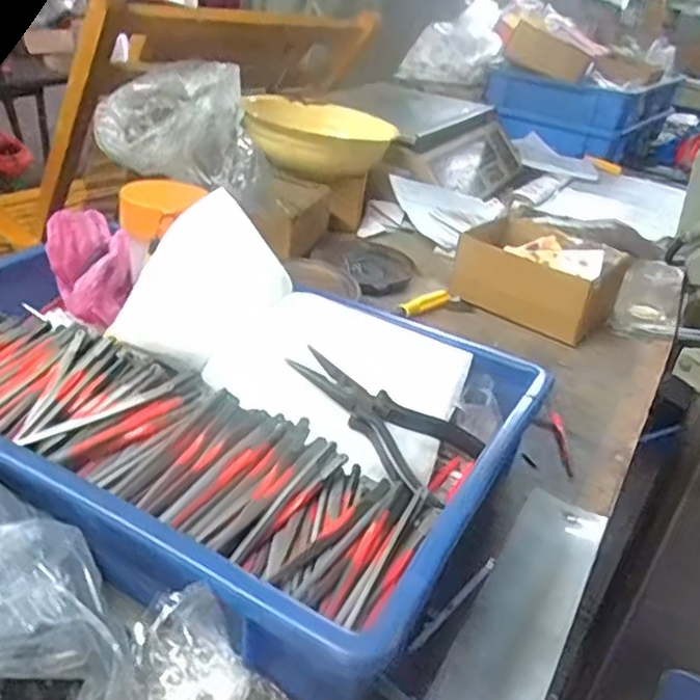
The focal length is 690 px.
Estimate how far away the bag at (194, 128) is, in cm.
72.1
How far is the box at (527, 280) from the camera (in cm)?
73.0
